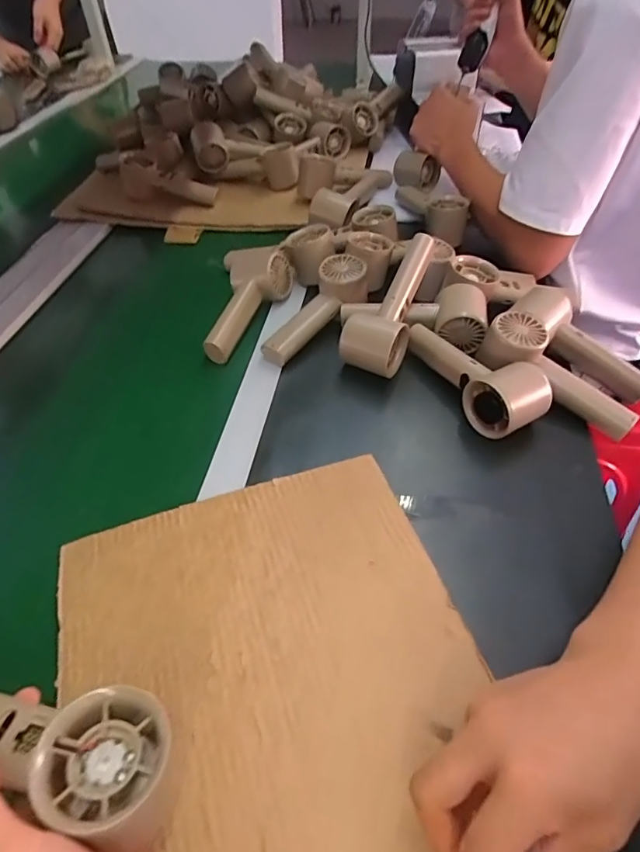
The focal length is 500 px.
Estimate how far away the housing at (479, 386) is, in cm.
50.8
